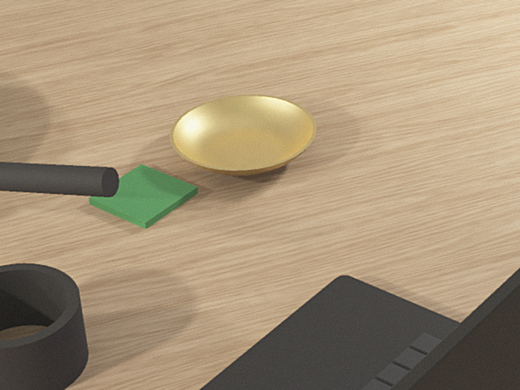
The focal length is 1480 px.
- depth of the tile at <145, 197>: 45.0 inches
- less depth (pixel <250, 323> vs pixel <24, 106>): pixel <250, 323>
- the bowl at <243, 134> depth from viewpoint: 47.9 inches
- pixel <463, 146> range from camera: 46.8 inches
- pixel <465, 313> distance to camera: 39.8 inches
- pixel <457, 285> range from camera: 40.8 inches
